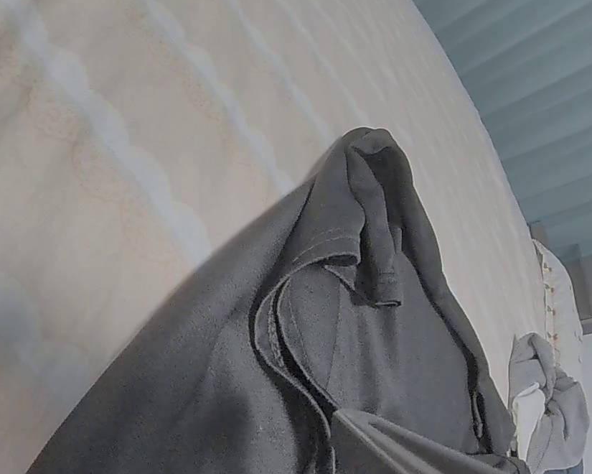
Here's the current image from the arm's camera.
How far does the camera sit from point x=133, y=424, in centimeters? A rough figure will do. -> Depth: 10cm.
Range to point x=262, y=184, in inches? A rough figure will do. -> Depth: 8in.
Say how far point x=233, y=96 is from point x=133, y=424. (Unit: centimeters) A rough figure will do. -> Around 17cm.
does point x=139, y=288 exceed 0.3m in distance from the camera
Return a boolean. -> false
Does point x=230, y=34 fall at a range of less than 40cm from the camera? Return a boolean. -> true
